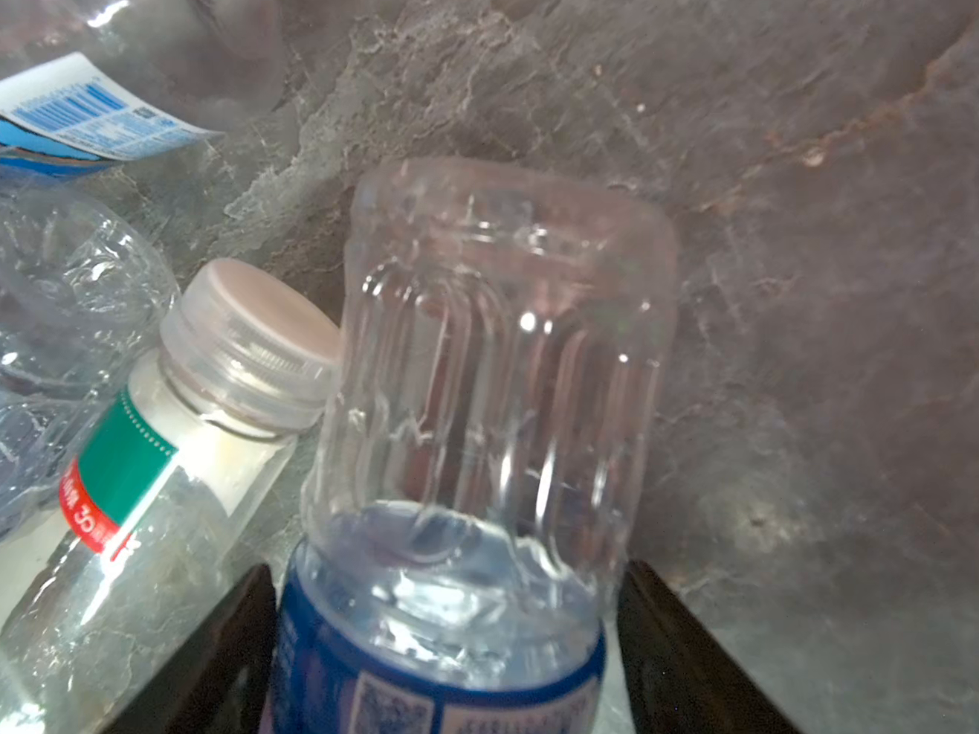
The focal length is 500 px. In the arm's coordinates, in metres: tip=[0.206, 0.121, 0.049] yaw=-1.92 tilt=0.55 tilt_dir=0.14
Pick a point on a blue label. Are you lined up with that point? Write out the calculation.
Blue label: pixel (349, 708)
Going straight down, the gripper lands at: (480, 507)
Error right in the image ≈ -0.008 m
Error up in the image ≈ -0.007 m
Image right, in the arm's axes = (cos(yaw), sin(yaw)) = (cos(-1.92), sin(-1.92)) = (-0.342, -0.940)
Image up, in the arm's axes = (-sin(yaw), cos(yaw)) = (0.940, -0.342)
Move = error right · image right + error up · image up = -0.008 · (-0.342, -0.940) + (-0.007) · (0.940, -0.342) = (-0.004, 0.010) m
New position = tip + move = (0.206, 0.121) + (-0.004, 0.010) = (0.202, 0.131) m
Length of the move = √((-0.004)² + 0.010²) = 0.011 m
Lined up (within 0.02 m)? 0.011 < 0.02, so yes
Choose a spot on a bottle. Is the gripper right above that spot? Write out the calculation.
Bottle: pixel (67, 587)
Going straight down, the gripper lands at: (480, 507)
Error right in the image ≈ -0.076 m
Error up in the image ≈ -0.003 m
Image right, in the arm's axes = (cos(yaw), sin(yaw)) = (cos(-1.92), sin(-1.92)) = (-0.342, -0.940)
Image up, in the arm's axes = (-sin(yaw), cos(yaw)) = (0.940, -0.342)
Move = error right · image right + error up · image up = -0.076 · (-0.342, -0.940) + (-0.003) · (0.940, -0.342) = (0.023, 0.072) m
New position = tip + move = (0.206, 0.121) + (0.023, 0.072) = (0.229, 0.193) m
Length of the move = √(0.023² + 0.072²) = 0.076 m
Lined up (within 0.02 m)? 0.076 ≥ 0.02, so no
